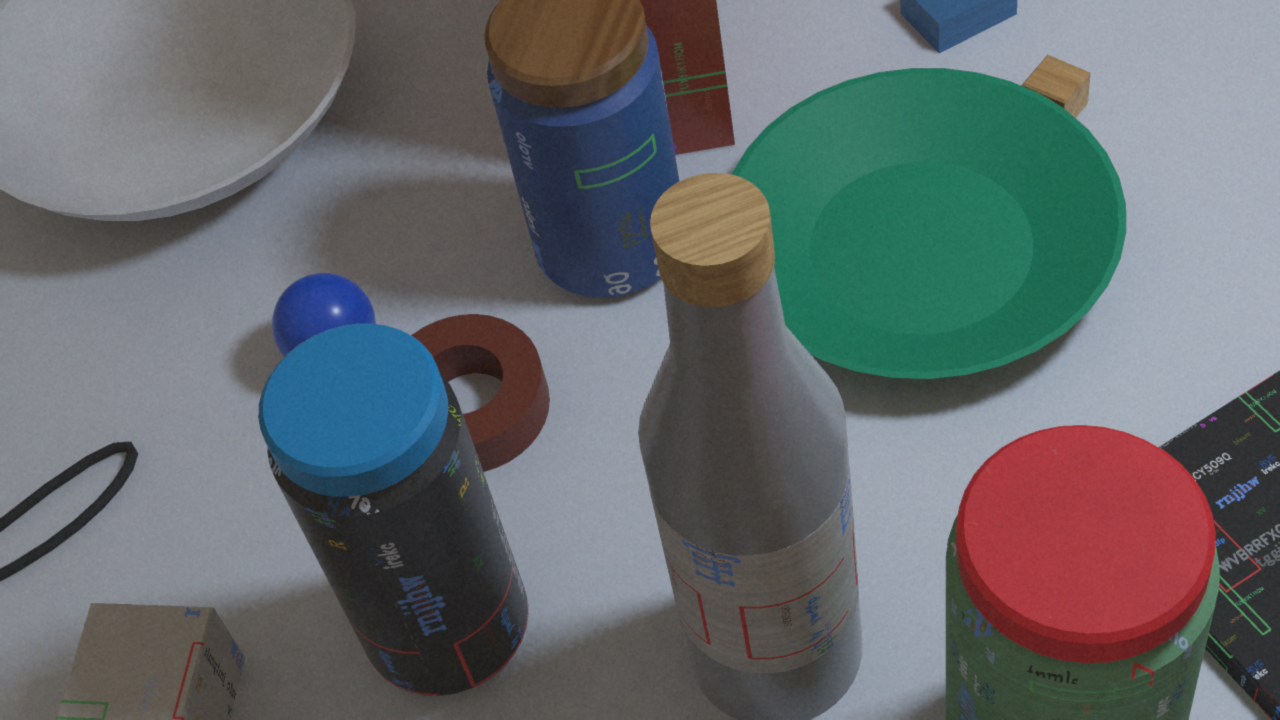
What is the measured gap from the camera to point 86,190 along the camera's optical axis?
0.83m

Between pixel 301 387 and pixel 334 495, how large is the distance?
3.5cm

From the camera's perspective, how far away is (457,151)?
828mm

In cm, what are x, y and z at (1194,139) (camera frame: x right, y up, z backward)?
(22.2, 8.8, -78.1)

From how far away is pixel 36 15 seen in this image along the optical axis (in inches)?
34.10

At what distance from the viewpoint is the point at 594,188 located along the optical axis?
28.03 inches

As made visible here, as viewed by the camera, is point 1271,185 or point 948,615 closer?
point 948,615

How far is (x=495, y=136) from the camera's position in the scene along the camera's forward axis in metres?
0.83

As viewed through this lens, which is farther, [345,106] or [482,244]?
[345,106]

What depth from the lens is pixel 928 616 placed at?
2.205 feet

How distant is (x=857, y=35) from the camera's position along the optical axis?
83.8cm

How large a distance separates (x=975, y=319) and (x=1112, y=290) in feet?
0.18

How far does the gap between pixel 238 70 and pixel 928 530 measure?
0.38 metres

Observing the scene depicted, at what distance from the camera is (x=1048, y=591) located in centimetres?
51.6

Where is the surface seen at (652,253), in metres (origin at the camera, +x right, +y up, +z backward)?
(0.005, 0.041, -0.752)

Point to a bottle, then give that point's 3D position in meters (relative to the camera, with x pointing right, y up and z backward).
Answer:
(748, 467), at (0.030, -0.029, -0.535)

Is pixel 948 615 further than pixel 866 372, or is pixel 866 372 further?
pixel 866 372

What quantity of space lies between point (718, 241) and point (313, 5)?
0.43 m
